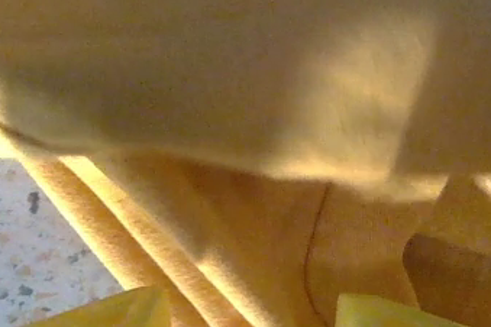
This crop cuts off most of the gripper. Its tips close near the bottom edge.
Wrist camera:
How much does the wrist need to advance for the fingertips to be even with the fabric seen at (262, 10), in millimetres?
7

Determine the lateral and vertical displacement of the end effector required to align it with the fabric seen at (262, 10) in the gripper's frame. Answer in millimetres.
1 right, 51 up

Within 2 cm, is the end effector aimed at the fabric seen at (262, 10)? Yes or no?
No.

